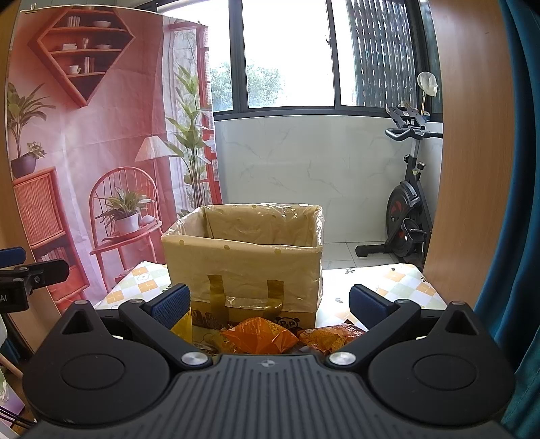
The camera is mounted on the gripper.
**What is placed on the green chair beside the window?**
The chair is red, and it holds a potted plant.

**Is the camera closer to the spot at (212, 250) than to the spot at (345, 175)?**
yes

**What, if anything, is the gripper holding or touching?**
The gripper does not appear to be holding anything, as its jaws are apart with open space between them.

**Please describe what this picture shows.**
A dark two-jawed gripper faces an open cardboard box and several colourful packages in a room with plants, shelves, a large window and an exercise bike.

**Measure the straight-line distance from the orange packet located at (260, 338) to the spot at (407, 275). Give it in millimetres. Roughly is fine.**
497

